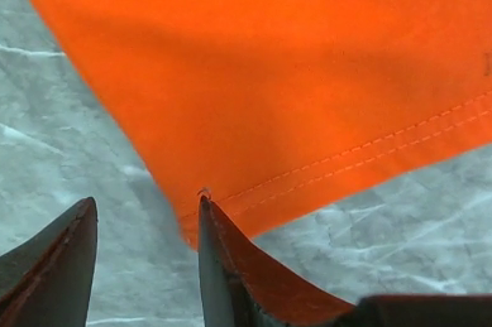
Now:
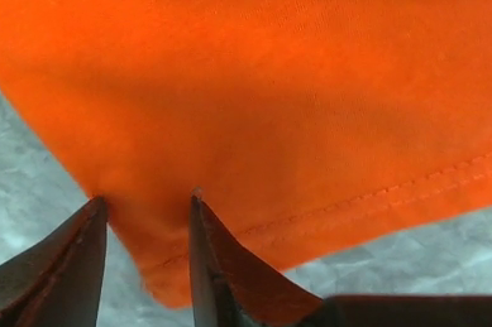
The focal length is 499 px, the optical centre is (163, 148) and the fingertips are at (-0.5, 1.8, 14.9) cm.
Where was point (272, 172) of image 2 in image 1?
[294, 119]
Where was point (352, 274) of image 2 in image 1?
[365, 219]
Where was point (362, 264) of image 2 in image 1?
[373, 209]
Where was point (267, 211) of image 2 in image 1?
[289, 158]
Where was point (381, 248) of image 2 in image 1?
[390, 192]
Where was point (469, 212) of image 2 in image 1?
[465, 153]
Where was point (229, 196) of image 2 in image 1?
[257, 145]
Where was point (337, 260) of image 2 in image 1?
[351, 206]
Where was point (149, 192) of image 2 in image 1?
[188, 143]
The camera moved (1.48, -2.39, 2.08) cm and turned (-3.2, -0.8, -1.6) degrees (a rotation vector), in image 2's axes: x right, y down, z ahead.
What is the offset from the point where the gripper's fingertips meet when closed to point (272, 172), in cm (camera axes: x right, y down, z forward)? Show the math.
Same point in image 1: (294, 119)
Lens distortion: small
With the camera's turn undone = (294, 119) rotated by (3.2, 0.8, 1.6) degrees = (303, 95)
Shift in y = 95 - 172 = -77 px
Pixels from centre = 95 - 148 = -53 px
Depth = (focal length × move down - pixels from centre × move ahead) / shift = (499 × (-2.39) - (-53) × 2.08) / (-77) = (-1192.61 - (-110.24)) / (-77) = -1082.37 / (-77) = 14.1 cm
Right of the camera = (x - centre x) × depth / focal length = (272 - 163) × 14.1 / 499 = 3.1 cm
Down from the camera = (y - centre y) × depth / focal length = (172 - 148) × 14.1 / 499 = 0.7 cm
Offset = (right, down, depth) - fingertips = (3.1, 0.7, 14.1) - (-0.5, 1.8, 14.9) = (3.6, -1.1, -0.8) cm
Between the fingers? maybe
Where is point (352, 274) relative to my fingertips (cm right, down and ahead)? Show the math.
Same point in image 1: (365, 219)
Lens distortion: small
With the camera's turn undone = (365, 219) rotated by (3.2, 0.8, 1.6) degrees = (370, 197)
Shift in y = 197 - 274 = -77 px
Pixels from centre = 197 - 148 = 49 px
Depth = (focal length × move down - pixels from centre × move ahead) / shift = (499 × (-2.39) - 49 × 2.08) / (-77) = (-1192.61 - 101.92) / (-77) = -1294.53 / (-77) = 16.8 cm
Right of the camera = (x - centre x) × depth / focal length = (352 - 163) × 16.8 / 499 = 6.4 cm
Down from the camera = (y - centre y) × depth / focal length = (274 - 148) × 16.8 / 499 = 4.2 cm
Offset = (right, down, depth) - fingertips = (6.4, 4.2, 16.8) - (-0.5, 1.8, 14.9) = (6.9, 2.4, 1.9) cm
Between the fingers? no
